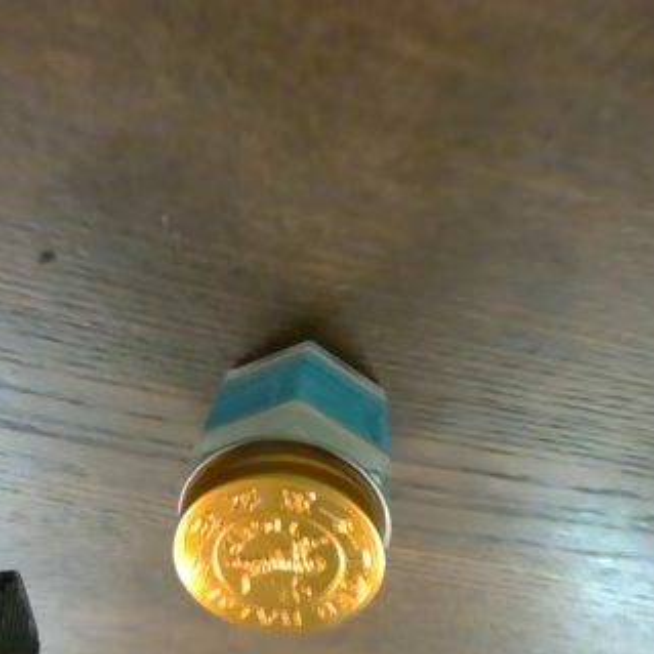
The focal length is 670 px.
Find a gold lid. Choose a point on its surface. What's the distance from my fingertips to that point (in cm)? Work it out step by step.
Where the fingertips would meet: pixel (356, 606), depth ≈ 9.5 cm
Gold lid: pixel (279, 554), depth ≈ 11.9 cm
Forward = object depth - fingertip depth = 11.9 - 9.5 = 2.4 cm
Right of the fingertips ≈ -1.4 cm
Down from the fingertips ≈ -0.1 cm
Total distance = √(forward² + right² + down²) = √(2.4² + (-1.4)² + (-0.1)²) = 2.8 cm
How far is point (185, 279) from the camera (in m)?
0.151
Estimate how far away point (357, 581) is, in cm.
12.1
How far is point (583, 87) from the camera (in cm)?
13.4
